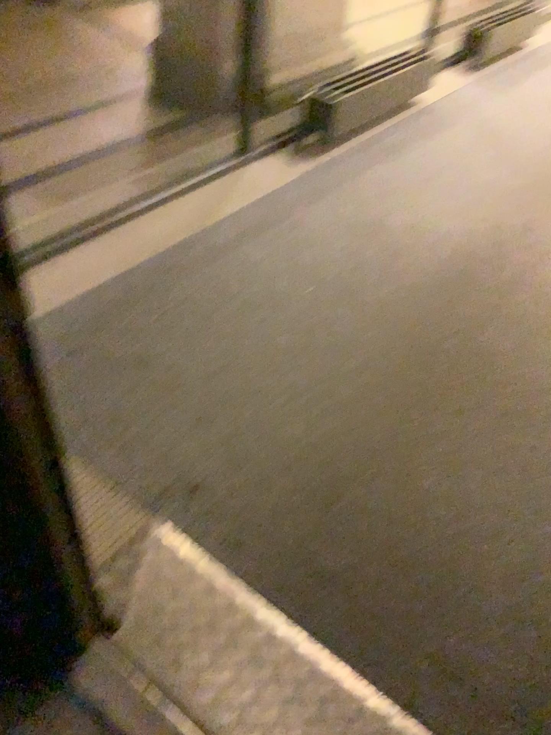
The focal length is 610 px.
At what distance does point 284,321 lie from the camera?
2295 millimetres

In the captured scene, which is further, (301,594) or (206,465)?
(206,465)

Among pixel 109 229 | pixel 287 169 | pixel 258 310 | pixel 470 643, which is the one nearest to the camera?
pixel 470 643

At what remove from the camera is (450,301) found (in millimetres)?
2480

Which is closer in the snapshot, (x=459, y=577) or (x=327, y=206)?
(x=459, y=577)

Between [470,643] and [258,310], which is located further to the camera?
[258,310]

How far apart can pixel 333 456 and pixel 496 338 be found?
92cm

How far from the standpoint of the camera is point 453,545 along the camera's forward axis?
164 cm

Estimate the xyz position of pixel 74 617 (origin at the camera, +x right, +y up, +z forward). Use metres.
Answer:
(-0.42, -0.54, 1.28)

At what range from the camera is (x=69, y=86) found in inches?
157

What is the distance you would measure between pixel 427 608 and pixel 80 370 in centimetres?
128

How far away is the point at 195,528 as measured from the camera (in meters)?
1.61

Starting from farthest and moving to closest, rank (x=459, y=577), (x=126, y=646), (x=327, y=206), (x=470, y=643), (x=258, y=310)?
(x=327, y=206), (x=258, y=310), (x=459, y=577), (x=470, y=643), (x=126, y=646)

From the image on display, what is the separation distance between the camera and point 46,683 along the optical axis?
1.25 meters

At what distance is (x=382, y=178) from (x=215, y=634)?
258cm

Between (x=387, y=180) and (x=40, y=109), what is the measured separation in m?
2.13

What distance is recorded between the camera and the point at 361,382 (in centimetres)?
208

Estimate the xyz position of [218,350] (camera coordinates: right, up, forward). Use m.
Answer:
(-0.20, 0.03, 2.15)

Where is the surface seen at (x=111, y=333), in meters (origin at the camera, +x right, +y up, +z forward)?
(-0.58, 0.09, 2.16)

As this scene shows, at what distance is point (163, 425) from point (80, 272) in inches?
34.6

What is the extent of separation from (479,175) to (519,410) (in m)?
1.86

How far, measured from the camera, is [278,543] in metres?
1.60

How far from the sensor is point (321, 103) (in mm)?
3332
